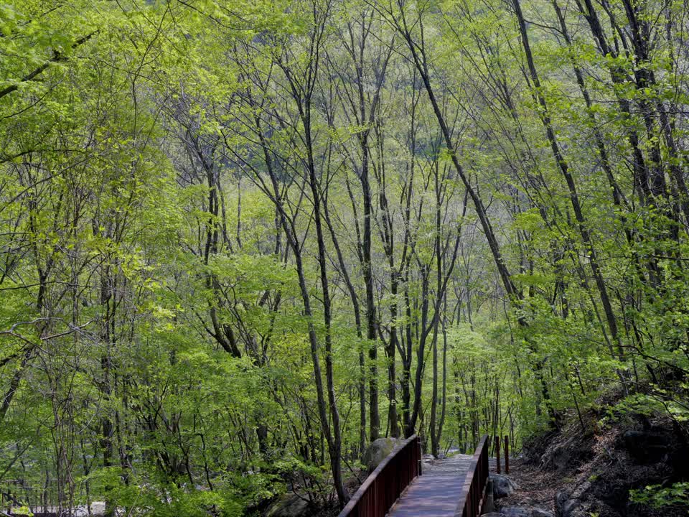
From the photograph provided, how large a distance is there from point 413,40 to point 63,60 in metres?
9.54

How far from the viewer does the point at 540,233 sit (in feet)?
46.1

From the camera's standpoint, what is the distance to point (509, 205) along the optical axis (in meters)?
20.4

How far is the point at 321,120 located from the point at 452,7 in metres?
4.92

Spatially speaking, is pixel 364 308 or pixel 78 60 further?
pixel 364 308

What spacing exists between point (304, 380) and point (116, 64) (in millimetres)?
7776

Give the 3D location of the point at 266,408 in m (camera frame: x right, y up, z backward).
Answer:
(-1.71, -3.32, -13.50)

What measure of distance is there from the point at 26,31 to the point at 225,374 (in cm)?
809

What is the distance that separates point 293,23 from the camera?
424 inches

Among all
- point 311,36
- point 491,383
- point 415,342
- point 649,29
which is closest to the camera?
point 649,29

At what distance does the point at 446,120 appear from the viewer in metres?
19.0

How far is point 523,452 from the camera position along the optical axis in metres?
20.4

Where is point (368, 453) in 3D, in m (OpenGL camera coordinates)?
(0.55, -4.36, -13.53)

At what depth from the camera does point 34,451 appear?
1683 centimetres

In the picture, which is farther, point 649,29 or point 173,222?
point 173,222

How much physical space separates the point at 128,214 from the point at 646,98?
8696mm

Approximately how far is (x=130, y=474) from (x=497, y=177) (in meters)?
11.1

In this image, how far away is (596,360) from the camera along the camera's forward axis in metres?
8.39

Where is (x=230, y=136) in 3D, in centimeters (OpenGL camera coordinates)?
(-245, 264, -1331)

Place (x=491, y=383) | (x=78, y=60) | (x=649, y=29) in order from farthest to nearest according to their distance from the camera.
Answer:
(x=491, y=383) → (x=78, y=60) → (x=649, y=29)

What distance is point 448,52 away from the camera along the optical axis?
15479 mm

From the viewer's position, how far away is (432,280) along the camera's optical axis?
80.7ft
